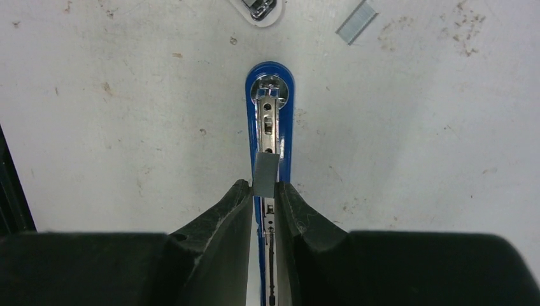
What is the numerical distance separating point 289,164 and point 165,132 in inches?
4.29

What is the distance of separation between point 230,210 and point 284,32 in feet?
0.469

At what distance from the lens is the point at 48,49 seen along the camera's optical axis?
0.204m

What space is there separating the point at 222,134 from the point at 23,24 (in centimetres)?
16.1

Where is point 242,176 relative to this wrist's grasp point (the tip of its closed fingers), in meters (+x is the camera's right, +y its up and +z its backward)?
(-0.020, -0.003, -0.104)

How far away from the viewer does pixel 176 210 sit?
27.8cm

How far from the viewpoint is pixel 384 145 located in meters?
0.232

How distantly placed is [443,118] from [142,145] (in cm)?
25.1

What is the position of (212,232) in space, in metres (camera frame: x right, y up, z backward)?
(-0.015, -0.022, -0.077)

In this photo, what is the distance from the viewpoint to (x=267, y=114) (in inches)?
6.69

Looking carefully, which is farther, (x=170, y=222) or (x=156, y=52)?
(x=170, y=222)

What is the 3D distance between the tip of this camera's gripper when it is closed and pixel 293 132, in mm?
91

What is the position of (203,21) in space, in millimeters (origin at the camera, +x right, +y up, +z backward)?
(-45, 91, -191)

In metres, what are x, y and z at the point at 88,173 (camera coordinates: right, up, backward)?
(-0.170, -0.020, -0.259)

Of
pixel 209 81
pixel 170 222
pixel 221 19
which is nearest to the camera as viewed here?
pixel 221 19

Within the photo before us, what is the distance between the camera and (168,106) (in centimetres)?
22.3

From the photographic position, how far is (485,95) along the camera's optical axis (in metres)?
0.208

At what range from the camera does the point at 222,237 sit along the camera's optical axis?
0.236ft

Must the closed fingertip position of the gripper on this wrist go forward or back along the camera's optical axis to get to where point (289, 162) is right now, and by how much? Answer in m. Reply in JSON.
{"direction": "forward", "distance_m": 0.091}

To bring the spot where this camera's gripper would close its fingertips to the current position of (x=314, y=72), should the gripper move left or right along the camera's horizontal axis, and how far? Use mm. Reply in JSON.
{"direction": "right", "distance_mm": 37}

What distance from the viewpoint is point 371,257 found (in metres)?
0.032

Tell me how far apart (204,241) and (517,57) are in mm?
246

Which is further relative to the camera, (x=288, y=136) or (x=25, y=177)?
(x=25, y=177)

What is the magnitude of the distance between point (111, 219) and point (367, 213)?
26.3 centimetres

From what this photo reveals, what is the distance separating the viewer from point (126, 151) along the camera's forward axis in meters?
0.245

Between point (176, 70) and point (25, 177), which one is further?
point (25, 177)

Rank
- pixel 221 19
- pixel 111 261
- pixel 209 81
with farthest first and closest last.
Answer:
pixel 209 81 > pixel 221 19 > pixel 111 261
